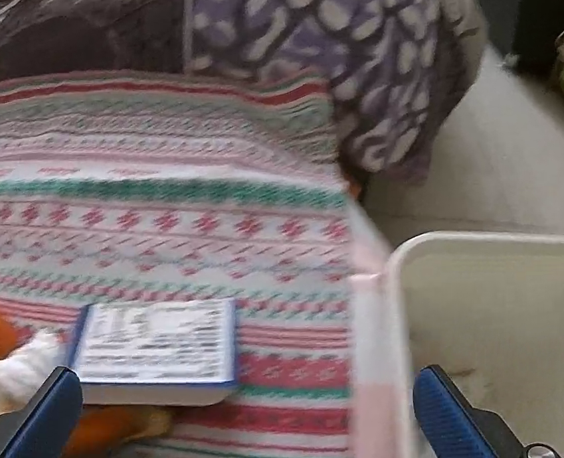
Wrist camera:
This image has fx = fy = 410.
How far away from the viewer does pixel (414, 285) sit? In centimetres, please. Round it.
28 cm, roughly.

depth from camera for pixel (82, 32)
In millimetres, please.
The camera is 386 mm from pixel (82, 32).

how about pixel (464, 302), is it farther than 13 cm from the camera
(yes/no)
yes

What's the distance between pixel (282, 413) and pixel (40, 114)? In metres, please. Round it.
My estimate is 0.37 m.

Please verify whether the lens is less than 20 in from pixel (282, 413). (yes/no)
yes

